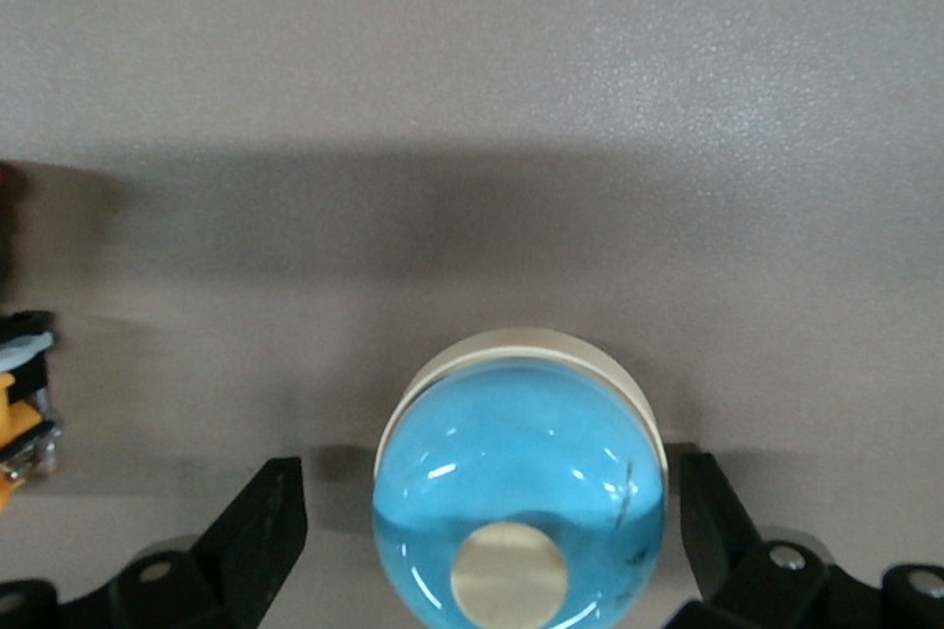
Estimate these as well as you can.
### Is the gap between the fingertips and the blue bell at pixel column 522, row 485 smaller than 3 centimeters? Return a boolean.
false

